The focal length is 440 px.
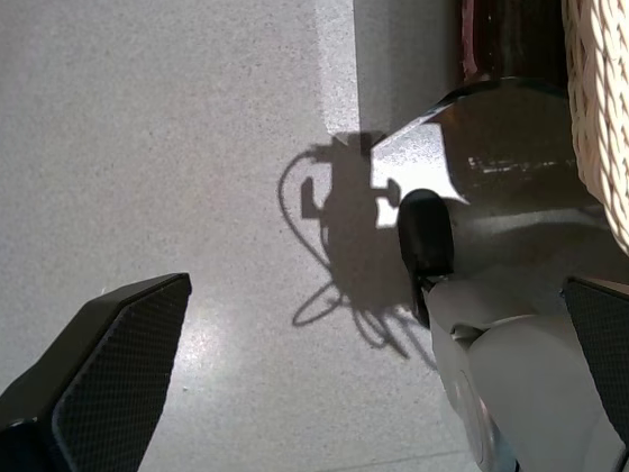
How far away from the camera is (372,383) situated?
0.65 m

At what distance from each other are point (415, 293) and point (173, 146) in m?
0.40

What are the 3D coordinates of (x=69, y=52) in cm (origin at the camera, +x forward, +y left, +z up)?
(64.5, 35.2, 26.4)

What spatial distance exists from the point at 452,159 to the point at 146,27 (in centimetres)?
46.0

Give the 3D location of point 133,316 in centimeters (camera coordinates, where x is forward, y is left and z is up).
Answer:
(8.3, 3.4, -1.5)

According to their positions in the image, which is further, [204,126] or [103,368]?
[204,126]

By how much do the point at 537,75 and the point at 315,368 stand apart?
20.37 inches

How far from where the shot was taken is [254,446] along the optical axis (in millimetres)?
688

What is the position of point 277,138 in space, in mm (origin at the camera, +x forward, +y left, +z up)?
(621, 51, 135)

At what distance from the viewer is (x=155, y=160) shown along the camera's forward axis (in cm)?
64.8

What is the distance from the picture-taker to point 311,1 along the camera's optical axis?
1.945 feet

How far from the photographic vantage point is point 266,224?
63.9 cm

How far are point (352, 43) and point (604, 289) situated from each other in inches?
22.50

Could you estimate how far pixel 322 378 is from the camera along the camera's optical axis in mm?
658

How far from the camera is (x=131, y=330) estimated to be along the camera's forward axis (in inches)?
3.25

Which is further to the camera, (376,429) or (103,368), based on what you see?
(376,429)

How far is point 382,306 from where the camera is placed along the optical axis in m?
0.63

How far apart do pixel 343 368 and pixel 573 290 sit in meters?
0.58

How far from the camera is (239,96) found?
24.42 inches

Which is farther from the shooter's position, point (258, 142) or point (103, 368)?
point (258, 142)

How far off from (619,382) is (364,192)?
53.8 centimetres
